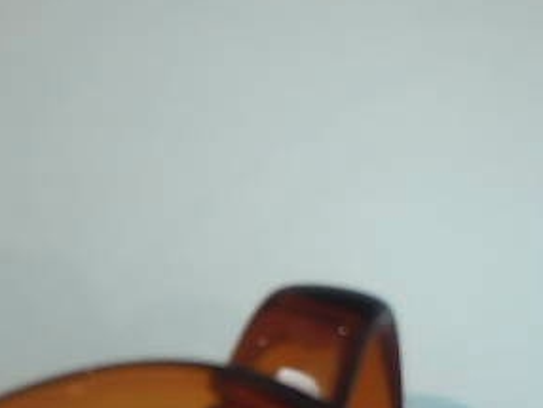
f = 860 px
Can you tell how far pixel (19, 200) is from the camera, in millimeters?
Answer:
177mm
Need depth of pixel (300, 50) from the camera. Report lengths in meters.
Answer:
0.187m
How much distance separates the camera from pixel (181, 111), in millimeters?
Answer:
183mm
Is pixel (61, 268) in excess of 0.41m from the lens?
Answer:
No
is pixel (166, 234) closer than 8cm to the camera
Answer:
No
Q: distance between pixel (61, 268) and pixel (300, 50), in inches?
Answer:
2.6in
